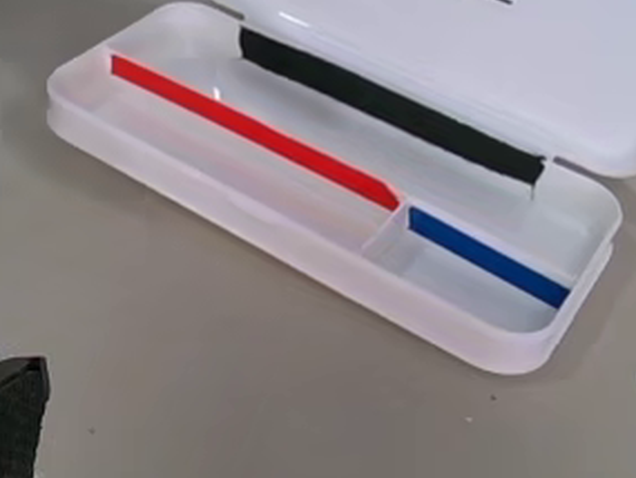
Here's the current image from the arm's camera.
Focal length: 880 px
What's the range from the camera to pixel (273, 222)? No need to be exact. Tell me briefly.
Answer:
About 272 mm from the camera.
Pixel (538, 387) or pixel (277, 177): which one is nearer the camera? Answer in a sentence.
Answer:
That would be pixel (538, 387).
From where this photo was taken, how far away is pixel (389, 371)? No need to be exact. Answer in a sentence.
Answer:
I'd say 254 mm.
